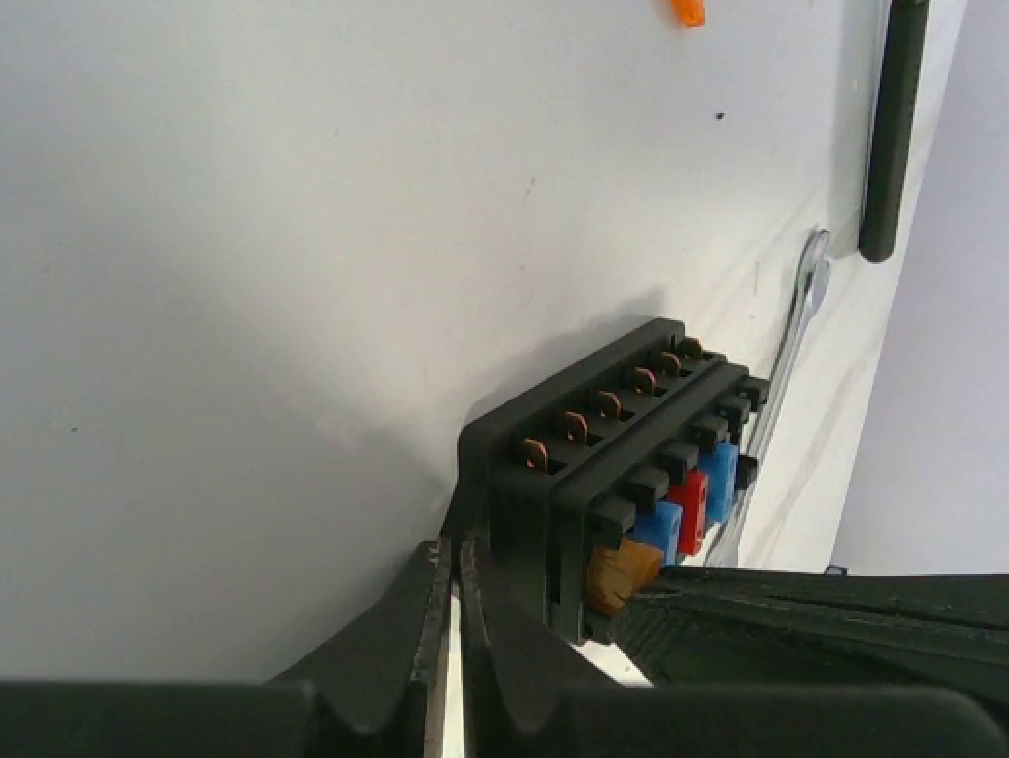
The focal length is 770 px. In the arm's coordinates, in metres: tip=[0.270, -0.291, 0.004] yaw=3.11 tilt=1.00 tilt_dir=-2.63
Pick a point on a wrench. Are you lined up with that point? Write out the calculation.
Wrench: at (814, 266)
Where the gripper would land if lowered straight down: (421, 546)
Gap right in the picture ≈ 0.263 m
Gap up in the picture ≈ 0.015 m
Picture right, in the arm's axes = (cos(yaw), sin(yaw)) = (cos(3.11), sin(3.11)) = (-1.000, 0.032)
Picture up, in the arm's axes = (-sin(yaw), cos(yaw)) = (-0.032, -1.000)
Move = gap right * picture right + gap up * picture up = 0.263 * (-1.000, 0.032) + 0.015 * (-0.032, -1.000) = (-0.263, -0.007) m
Target = tip + move = (0.270, -0.291) + (-0.263, -0.007) = (0.007, -0.298) m
Distance to move = sqrt((-0.263)^2 + (-0.007)^2) = 0.263 m
Lined up (within 0.02 m)? 0.263 >= 0.02, so no
